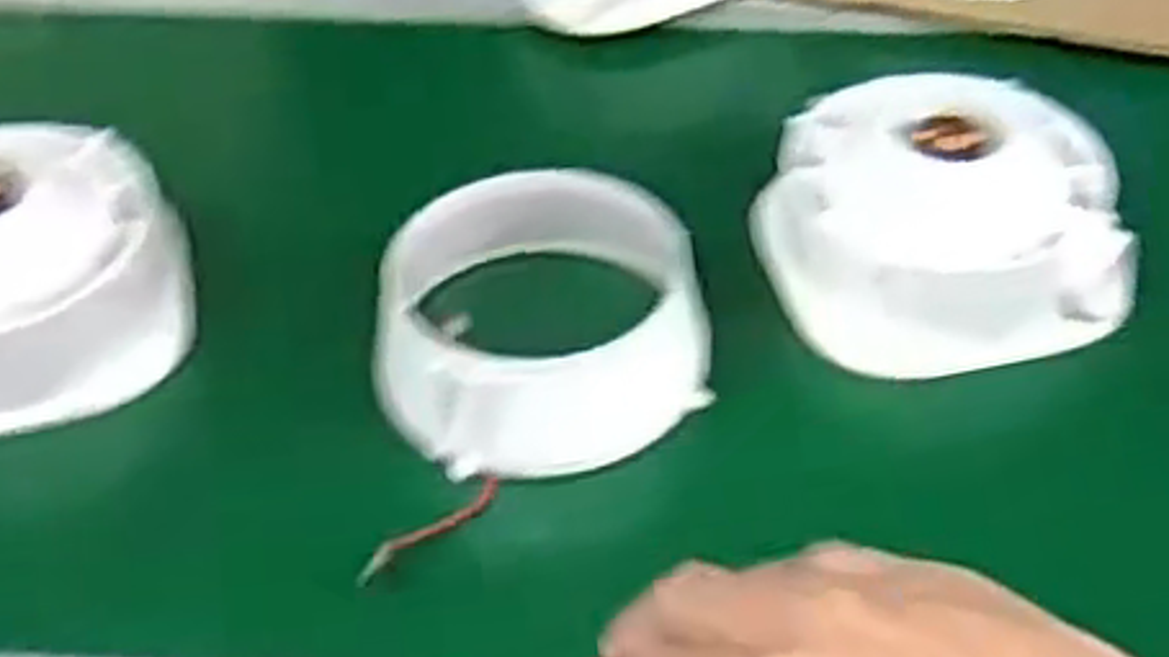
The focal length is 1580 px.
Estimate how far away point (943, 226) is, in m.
0.609
